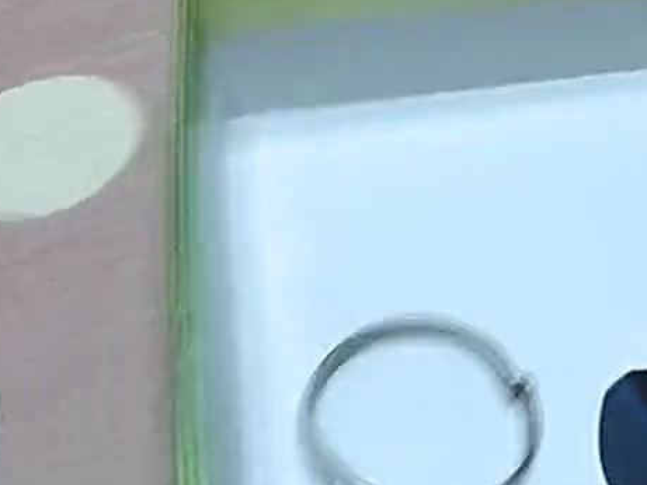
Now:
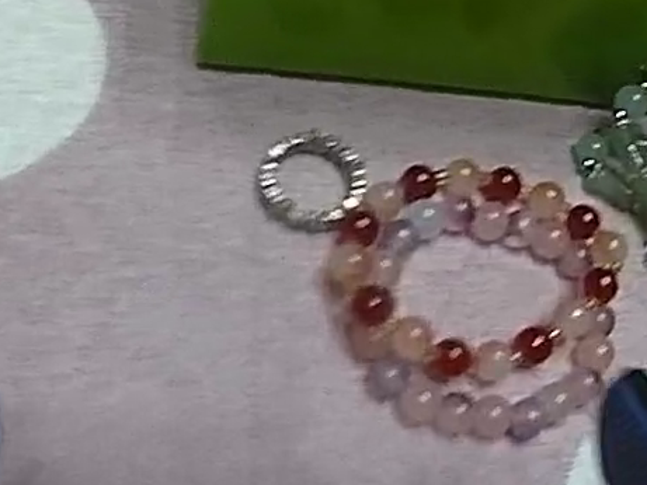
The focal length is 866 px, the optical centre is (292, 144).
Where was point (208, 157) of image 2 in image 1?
out of view
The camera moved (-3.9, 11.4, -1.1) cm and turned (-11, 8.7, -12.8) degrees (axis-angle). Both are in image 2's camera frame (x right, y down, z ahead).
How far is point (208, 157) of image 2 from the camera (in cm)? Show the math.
In image 1: out of view, so can't triangulate
Estimated depth ~ 18.2 cm
